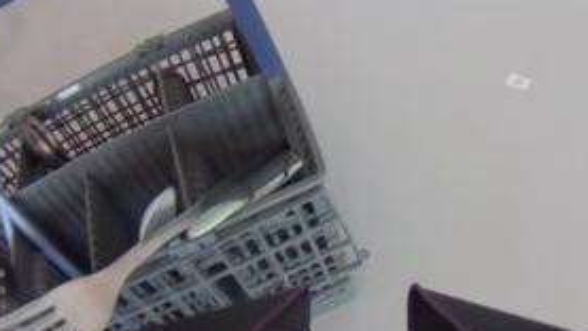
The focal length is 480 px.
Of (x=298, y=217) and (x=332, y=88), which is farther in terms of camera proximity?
(x=332, y=88)

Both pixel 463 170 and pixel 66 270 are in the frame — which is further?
pixel 463 170

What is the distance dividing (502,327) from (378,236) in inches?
9.02

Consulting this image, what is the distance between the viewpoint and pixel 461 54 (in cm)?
38.0

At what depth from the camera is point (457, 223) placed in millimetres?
285

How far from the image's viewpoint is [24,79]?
1.805ft

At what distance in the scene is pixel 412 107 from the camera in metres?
0.355

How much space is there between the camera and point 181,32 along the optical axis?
0.278 meters

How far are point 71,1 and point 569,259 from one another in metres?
0.738

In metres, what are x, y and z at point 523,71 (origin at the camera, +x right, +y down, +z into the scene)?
(0.183, -0.078, 0.353)

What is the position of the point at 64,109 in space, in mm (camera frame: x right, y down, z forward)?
(-147, -35, 282)

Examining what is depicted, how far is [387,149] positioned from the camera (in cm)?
33.6

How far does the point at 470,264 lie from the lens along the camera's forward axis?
0.873 ft

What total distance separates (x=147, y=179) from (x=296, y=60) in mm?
209

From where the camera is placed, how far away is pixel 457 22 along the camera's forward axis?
1.340 ft

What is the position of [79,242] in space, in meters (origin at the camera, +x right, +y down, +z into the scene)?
(-0.129, 0.045, 0.265)

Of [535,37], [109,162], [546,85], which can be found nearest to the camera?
[109,162]

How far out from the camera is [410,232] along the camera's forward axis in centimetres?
29.0

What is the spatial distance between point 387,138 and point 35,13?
0.654m

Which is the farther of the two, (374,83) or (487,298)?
(374,83)

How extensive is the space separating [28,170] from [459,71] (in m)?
0.323

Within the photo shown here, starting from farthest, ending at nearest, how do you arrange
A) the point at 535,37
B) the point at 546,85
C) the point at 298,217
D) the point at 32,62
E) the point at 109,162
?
the point at 32,62 → the point at 535,37 → the point at 546,85 → the point at 109,162 → the point at 298,217
